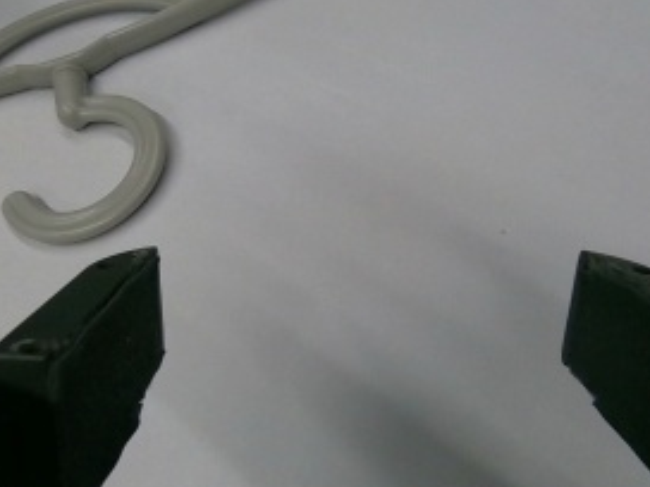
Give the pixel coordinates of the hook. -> (130, 175)
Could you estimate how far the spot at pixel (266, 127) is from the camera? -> Roughly 19.8 cm.
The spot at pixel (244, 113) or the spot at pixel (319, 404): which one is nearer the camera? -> The spot at pixel (319, 404) is closer.
